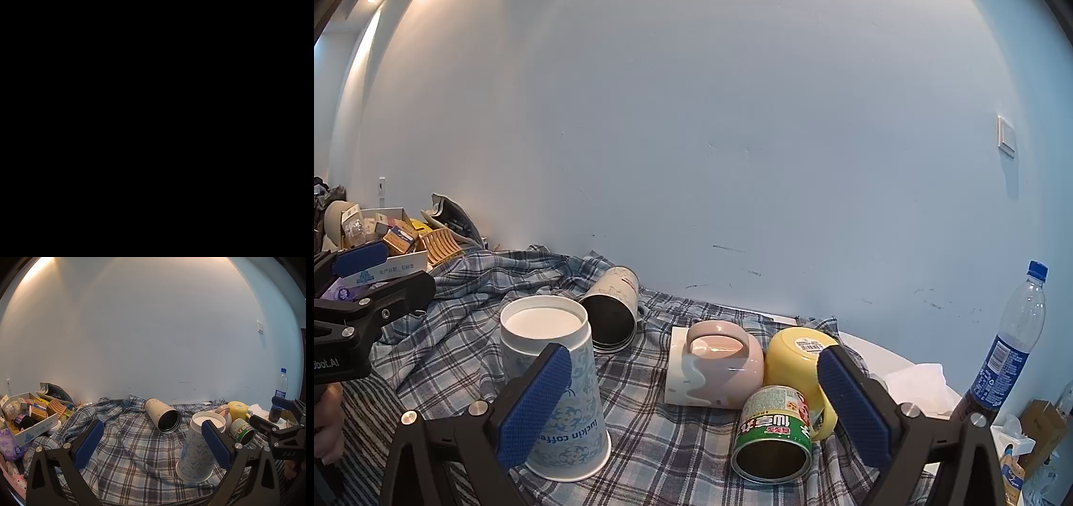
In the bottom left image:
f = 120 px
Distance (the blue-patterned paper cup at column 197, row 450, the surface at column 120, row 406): 397 mm
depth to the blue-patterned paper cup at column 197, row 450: 150 mm
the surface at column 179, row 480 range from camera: 165 mm
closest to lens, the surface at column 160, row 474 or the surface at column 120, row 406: the surface at column 160, row 474
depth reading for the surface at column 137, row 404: 502 mm
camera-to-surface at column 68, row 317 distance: 401 mm
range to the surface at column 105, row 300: 411 mm
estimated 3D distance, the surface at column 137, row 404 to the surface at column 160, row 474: 345 mm
